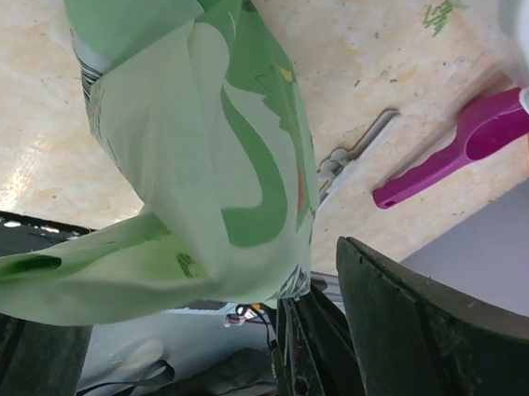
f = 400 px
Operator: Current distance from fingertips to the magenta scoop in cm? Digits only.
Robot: 39.8
